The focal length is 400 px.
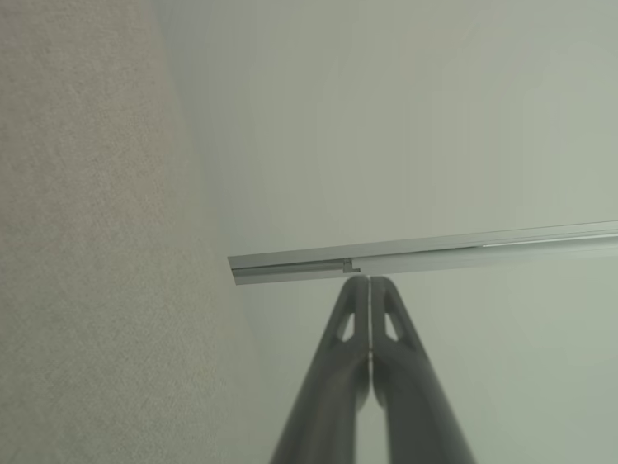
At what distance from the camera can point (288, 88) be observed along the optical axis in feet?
1.780

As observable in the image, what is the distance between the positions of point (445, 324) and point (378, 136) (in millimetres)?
310

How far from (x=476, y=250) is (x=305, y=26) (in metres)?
0.372

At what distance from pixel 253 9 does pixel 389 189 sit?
0.275 meters

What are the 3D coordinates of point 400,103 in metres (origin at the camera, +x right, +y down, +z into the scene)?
(0.115, -0.160, 0.504)

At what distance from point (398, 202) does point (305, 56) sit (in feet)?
0.720

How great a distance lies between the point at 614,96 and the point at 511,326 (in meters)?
0.363

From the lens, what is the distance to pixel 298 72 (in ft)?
1.748

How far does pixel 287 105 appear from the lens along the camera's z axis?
54.9cm

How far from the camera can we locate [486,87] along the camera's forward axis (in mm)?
480

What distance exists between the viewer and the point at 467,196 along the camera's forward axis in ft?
1.742

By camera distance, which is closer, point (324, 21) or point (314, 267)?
point (324, 21)

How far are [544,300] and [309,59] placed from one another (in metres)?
0.498

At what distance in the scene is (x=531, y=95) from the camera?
0.473 meters

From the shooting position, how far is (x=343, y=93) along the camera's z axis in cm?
52.0

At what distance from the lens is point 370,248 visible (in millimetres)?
584

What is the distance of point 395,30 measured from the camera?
0.482m

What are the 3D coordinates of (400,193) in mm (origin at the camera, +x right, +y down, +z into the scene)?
(125, -51, 544)

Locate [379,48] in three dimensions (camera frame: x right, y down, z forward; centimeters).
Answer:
(8.6, -22.0, 49.2)

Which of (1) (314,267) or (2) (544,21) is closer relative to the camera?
(2) (544,21)

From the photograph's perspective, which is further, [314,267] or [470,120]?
[314,267]
